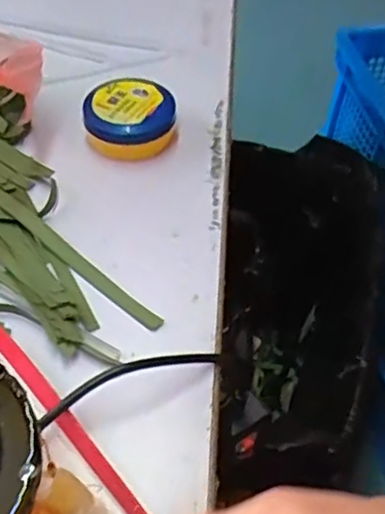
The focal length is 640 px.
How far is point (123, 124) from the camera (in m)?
0.495
